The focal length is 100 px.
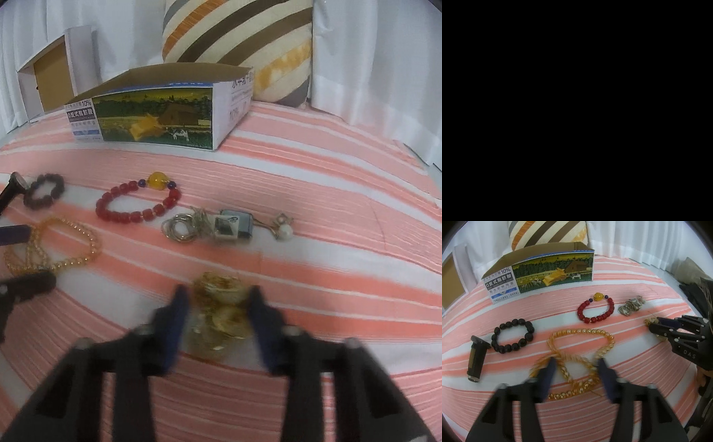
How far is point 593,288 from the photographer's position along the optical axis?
22.4 cm

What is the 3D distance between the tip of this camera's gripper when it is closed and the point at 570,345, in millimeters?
21

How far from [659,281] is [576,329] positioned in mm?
489

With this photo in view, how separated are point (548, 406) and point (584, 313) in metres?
0.144

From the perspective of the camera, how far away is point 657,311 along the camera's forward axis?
186mm

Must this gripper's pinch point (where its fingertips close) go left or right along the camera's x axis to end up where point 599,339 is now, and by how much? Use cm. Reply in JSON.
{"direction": "right", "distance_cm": 3.2}

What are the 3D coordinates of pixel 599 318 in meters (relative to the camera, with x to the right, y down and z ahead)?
(0.035, -0.024, 0.159)

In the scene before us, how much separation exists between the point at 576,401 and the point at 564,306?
0.149 meters

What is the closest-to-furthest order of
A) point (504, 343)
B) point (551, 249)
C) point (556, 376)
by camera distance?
point (556, 376) < point (504, 343) < point (551, 249)

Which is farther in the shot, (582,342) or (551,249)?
(551,249)

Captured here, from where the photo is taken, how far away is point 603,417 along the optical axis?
0.082m

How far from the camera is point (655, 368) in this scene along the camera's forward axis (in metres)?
0.112

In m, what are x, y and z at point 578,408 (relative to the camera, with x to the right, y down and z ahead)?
(0.003, 0.078, 0.089)

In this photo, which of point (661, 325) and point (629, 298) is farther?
point (629, 298)

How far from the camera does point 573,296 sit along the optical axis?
7.93 inches

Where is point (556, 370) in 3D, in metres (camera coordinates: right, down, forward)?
(-0.024, 0.043, 0.115)

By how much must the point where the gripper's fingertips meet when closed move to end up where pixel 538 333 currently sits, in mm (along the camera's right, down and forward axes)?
(-55, -34, 16)

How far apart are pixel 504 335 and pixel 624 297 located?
249 millimetres

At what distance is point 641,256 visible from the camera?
1.559ft

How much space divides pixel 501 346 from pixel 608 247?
0.627 m

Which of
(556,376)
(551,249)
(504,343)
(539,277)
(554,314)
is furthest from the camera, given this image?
(551,249)

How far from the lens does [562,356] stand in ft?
0.413

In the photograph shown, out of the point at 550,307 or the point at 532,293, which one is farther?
the point at 532,293

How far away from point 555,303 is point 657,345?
197 mm

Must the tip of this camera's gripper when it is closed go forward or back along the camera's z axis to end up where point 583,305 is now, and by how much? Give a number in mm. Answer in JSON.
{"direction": "forward", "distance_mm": 45}

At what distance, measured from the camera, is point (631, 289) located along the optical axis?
23.5 centimetres

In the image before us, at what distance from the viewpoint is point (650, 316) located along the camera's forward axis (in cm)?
17.4
